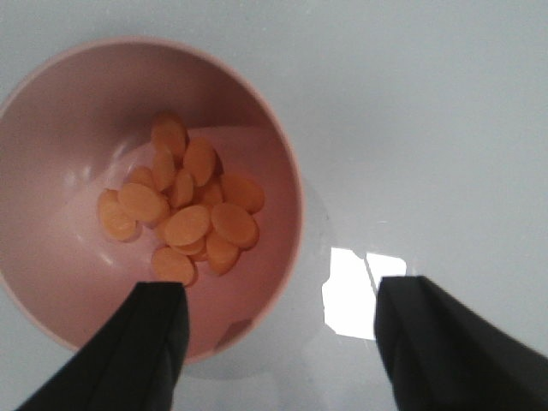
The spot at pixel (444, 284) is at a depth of 22.9cm.
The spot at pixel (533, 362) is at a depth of 7.3cm.
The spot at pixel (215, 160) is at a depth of 22.1cm.
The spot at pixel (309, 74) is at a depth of 22.4cm.
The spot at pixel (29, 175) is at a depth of 19.7cm.
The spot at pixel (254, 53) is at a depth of 22.4cm.
